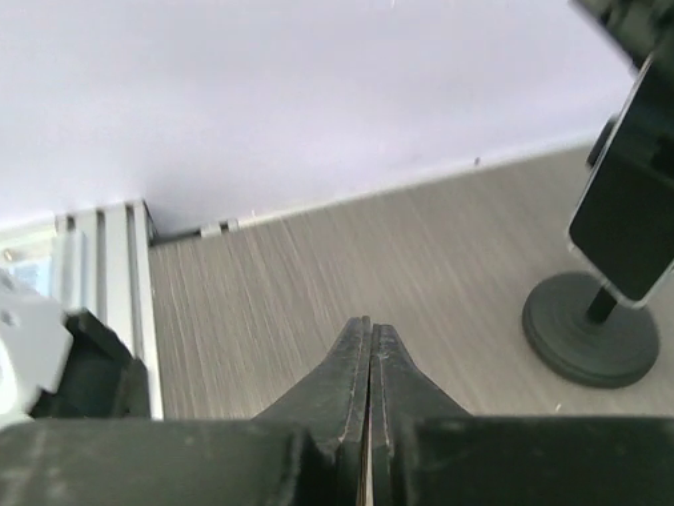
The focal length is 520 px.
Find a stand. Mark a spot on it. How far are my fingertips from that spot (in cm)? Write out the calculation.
Where the fingertips would meet: pixel (369, 336), depth ~ 14.9 cm
Stand: pixel (600, 344), depth ~ 41.8 cm
Ahead = object depth - fingertip depth = 41.8 - 14.9 = 26.9 cm
Right of the fingertips ~ 18.1 cm
Down from the fingertips ~ 3.9 cm
Total distance = sqrt(ahead**2 + right**2 + down**2) = sqrt(26.9**2 + 18.1**2 + 3.9**2) = 32.7 cm
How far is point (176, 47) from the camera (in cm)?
47.0
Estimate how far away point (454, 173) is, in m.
0.601
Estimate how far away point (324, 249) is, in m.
0.519
